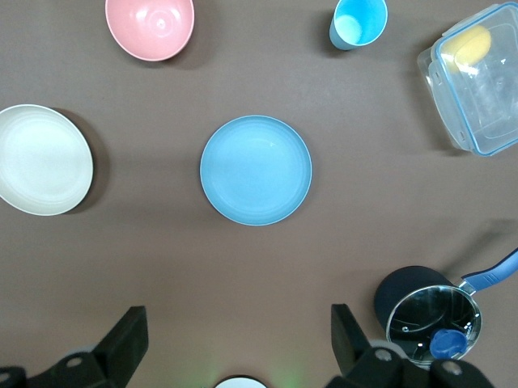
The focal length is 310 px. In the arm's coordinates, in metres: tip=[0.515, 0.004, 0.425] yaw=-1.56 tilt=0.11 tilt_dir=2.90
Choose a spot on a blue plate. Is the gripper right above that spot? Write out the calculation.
Blue plate: at (256, 161)
Where the gripper would land: (259, 176)
Offset right in the picture: about -0.005 m
Offset up in the picture: about 0.028 m
Picture right, in the arm's axes = (cos(yaw), sin(yaw)) = (cos(-1.56), sin(-1.56)) = (0.011, -1.000)
Picture up, in the arm's axes = (-sin(yaw), cos(yaw)) = (1.000, 0.011)
Move = offset right * picture right + offset up * picture up = -0.005 * (0.011, -1.000) + 0.028 * (1.000, 0.011) = (0.028, 0.005) m
New position = tip + move = (0.515, 0.004) + (0.028, 0.005) = (0.543, 0.009) m
Distance to move = sqrt(0.028^2 + 0.005^2) = 0.028 m
Lined up (within 0.02 m)? 0.028 >= 0.02, so no
